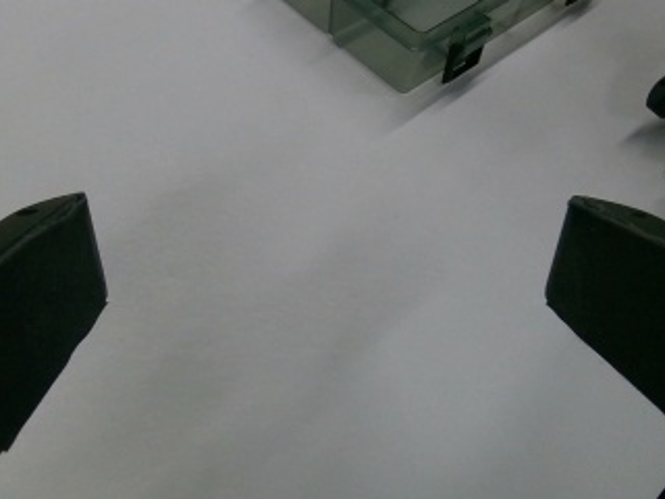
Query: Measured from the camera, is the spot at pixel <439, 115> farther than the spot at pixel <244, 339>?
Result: yes
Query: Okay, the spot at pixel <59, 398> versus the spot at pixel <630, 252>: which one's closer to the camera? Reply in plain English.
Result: Between the spot at pixel <59, 398> and the spot at pixel <630, 252>, the one more in the foreground is the spot at pixel <630, 252>.
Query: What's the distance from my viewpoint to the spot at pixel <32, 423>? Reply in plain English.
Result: Measured from the camera, the spot at pixel <32, 423> is 0.16 meters away.
